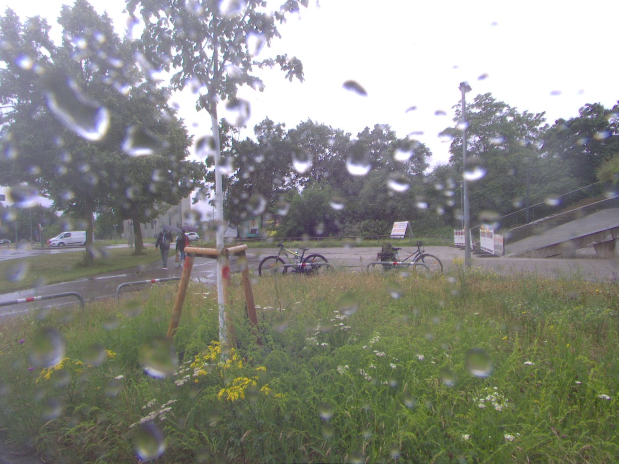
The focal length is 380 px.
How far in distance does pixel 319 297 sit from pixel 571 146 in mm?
37653

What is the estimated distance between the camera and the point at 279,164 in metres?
49.6

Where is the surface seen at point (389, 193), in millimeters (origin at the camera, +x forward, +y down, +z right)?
(41106, -3957, 8667)

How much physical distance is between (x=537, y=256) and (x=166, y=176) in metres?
22.2

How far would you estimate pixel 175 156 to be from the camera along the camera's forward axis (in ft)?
84.3

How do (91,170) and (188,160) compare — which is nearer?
(91,170)

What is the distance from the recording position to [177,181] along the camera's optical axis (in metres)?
26.7

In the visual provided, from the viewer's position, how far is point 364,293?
6.46 meters

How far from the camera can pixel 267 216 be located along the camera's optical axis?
4848 cm

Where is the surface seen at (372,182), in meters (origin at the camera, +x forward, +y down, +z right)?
(43.35, -5.47, 7.21)

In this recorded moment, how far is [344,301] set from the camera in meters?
6.33

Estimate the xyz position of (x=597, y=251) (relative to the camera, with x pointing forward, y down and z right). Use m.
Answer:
(13.19, 0.68, 10.24)

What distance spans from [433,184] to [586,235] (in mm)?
30278

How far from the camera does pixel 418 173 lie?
45318 mm

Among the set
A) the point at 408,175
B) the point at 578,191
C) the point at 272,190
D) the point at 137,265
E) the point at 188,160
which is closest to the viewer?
the point at 137,265

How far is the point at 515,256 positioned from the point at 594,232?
2.66 metres

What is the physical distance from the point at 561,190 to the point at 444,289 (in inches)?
1367

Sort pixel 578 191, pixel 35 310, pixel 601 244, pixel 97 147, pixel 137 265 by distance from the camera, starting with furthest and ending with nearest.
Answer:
pixel 578 191 > pixel 137 265 > pixel 97 147 > pixel 601 244 > pixel 35 310

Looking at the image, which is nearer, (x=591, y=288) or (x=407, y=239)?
(x=591, y=288)

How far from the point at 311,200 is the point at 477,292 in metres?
35.1

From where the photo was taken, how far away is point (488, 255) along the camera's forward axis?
56.0 ft

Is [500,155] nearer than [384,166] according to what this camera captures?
Yes

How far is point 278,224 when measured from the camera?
155ft
